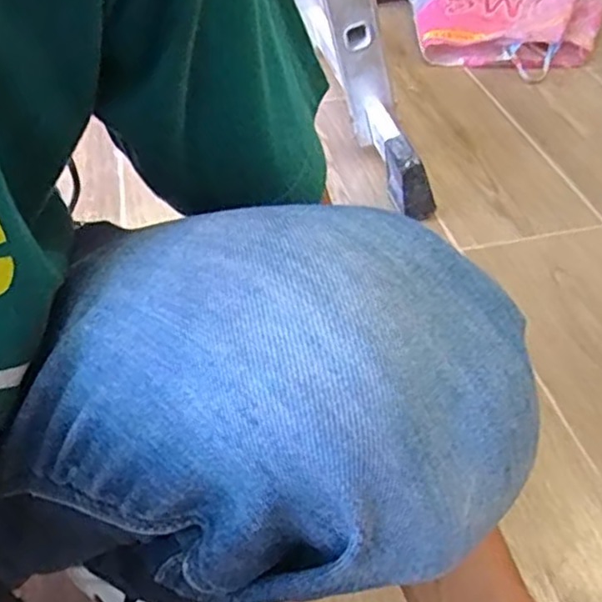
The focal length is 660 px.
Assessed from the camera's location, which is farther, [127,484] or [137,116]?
[137,116]

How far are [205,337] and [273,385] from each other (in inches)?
1.01

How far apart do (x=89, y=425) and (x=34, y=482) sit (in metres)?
0.087

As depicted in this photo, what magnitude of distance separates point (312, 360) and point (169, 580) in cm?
12.4

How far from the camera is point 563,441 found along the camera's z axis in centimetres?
63.5

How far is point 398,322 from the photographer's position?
0.160 meters

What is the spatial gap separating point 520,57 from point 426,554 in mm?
1175

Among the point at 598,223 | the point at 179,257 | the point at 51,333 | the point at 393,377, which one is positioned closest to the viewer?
the point at 393,377

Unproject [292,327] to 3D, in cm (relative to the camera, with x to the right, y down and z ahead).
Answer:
(-0.2, 0.6, 15.6)

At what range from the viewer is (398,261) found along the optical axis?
6.79 inches

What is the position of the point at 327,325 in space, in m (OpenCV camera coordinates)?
(0.006, 0.005, 0.155)

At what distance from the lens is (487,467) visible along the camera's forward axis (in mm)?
172

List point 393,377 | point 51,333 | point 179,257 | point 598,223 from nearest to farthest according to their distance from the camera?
point 393,377 < point 179,257 < point 51,333 < point 598,223

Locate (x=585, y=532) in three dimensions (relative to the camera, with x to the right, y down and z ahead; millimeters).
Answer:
(238, 192, 573)

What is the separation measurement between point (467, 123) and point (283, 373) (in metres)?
0.941

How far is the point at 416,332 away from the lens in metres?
0.161

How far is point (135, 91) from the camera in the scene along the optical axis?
252 mm

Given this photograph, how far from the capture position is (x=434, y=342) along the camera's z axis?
0.164 m

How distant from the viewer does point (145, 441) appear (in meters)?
0.188

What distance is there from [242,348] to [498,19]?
4.028 feet

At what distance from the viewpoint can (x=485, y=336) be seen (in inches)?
6.90

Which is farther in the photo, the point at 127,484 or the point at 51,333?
the point at 51,333

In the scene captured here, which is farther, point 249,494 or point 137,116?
point 137,116
